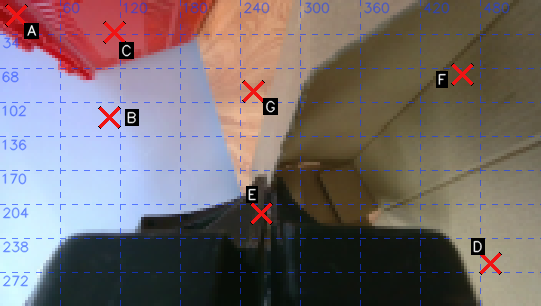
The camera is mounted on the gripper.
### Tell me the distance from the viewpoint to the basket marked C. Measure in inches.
around 15.0 inches

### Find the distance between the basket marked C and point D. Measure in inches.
around 18.5 inches

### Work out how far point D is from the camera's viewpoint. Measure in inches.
around 6.0 inches

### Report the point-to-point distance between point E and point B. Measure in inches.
around 25.0 inches

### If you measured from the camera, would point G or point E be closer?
point E

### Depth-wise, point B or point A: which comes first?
point A

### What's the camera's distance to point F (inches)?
around 5.4 inches

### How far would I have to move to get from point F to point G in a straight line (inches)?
around 11.5 inches

